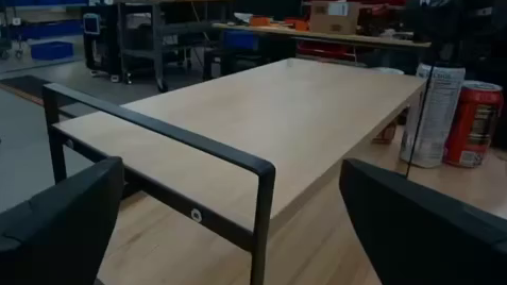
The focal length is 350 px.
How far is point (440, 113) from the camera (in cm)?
47.8
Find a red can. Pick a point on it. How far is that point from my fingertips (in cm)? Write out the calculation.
Where the fingertips would meet: at (236, 176), depth: about 11.0 cm
Red can: at (482, 100), depth: about 47.2 cm
Ahead = object depth - fingertip depth = 47.2 - 11.0 = 36.2 cm
Right of the fingertips: about 37.5 cm
Down from the fingertips: about -4.0 cm
Total distance = sqrt(ahead^2 + right^2 + down^2) = sqrt(36.2^2 + 37.5^2 + (-4.0)^2) = 52.3 cm
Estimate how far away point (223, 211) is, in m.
0.171
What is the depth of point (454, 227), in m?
0.065
